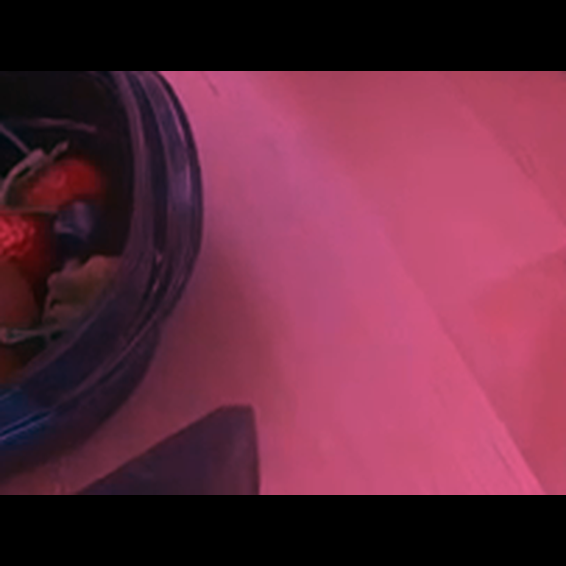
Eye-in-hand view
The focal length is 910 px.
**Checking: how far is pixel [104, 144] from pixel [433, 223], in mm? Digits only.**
109

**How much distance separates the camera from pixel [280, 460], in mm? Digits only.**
240

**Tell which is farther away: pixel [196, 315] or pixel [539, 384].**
pixel [196, 315]

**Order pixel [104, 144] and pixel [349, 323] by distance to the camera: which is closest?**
pixel [349, 323]

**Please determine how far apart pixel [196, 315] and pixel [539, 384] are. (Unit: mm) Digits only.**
105

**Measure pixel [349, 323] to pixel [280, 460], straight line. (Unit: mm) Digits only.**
45

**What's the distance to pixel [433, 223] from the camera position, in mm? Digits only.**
274

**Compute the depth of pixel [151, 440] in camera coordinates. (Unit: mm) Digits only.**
256

